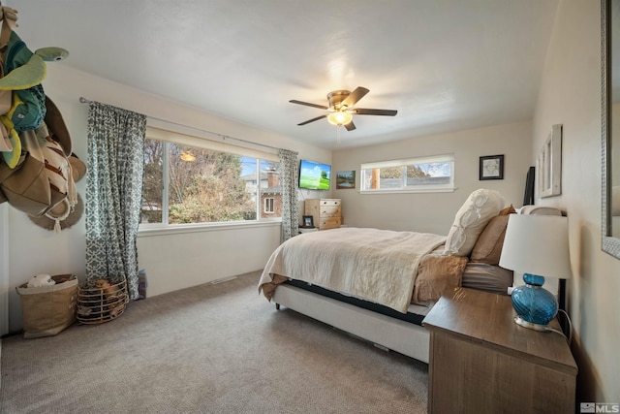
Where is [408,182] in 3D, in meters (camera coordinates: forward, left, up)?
(4.72, -1.98, 0.49)

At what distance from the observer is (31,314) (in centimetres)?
200

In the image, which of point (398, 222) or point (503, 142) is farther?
point (398, 222)

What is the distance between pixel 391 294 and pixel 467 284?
20.3 inches

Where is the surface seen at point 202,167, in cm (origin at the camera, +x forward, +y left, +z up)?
(356, 163, 60)

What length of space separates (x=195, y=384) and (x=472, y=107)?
162 inches

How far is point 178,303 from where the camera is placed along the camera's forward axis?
9.11ft

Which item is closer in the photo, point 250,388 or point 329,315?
point 250,388

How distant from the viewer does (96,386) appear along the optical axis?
5.01 feet

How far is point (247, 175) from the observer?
4.15 metres

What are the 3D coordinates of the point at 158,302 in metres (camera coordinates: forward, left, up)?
(2.78, 1.80, -1.14)

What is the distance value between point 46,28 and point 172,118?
1.32 m

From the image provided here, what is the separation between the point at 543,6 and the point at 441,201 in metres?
3.15

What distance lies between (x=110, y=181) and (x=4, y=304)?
1334mm

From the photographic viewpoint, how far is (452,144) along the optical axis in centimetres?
416

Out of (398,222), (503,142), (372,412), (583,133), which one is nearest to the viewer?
(583,133)

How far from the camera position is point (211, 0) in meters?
1.50

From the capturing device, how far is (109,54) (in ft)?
6.89

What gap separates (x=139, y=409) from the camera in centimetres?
137

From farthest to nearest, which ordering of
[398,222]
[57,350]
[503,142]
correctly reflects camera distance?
[398,222], [503,142], [57,350]

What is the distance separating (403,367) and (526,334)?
39.9 inches

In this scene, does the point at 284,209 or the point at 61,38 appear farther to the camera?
the point at 284,209

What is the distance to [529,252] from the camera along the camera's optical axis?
986 millimetres
